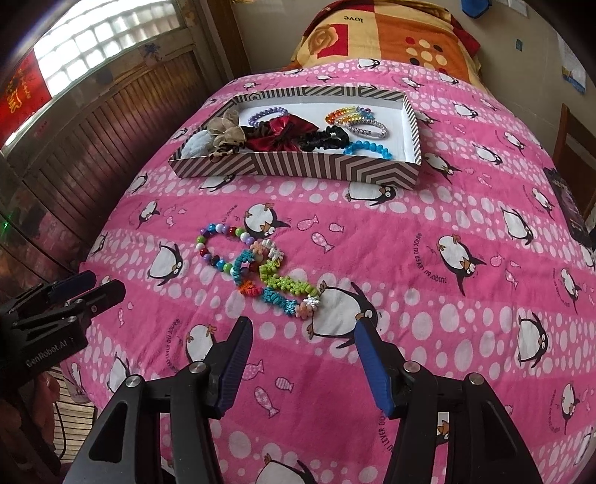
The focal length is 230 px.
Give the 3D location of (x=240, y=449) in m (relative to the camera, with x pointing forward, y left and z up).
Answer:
(0.123, 0.043, -0.136)

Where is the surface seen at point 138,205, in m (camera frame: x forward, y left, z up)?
(0.292, 0.257, 0.093)

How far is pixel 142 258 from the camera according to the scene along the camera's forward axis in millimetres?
231

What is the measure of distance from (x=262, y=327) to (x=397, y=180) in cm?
18.8

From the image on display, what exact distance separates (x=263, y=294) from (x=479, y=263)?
0.20m

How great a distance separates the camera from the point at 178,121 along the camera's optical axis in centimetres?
52.0

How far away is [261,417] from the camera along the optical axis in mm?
135

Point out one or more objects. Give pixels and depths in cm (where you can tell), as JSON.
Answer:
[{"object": "striped box", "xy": [298, 168], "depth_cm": 23.3}, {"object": "black scrunchie", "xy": [324, 140]}, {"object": "red bow", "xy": [283, 132], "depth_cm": 26.2}, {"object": "spiky flower-bead bracelet", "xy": [283, 287]}, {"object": "pink penguin blanket", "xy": [428, 238], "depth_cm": 18.5}, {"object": "tan bow", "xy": [224, 136], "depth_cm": 23.1}]

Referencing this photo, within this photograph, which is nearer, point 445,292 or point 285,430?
point 285,430

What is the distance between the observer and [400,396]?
6.4cm

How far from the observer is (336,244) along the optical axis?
0.20m

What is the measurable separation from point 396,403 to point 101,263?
368mm

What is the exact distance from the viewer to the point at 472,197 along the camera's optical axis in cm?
20.0

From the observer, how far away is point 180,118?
0.52 metres

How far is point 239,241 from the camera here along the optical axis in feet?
0.71

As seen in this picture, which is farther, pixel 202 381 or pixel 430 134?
pixel 430 134

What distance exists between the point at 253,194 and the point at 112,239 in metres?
0.24

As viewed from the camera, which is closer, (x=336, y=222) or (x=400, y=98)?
(x=336, y=222)
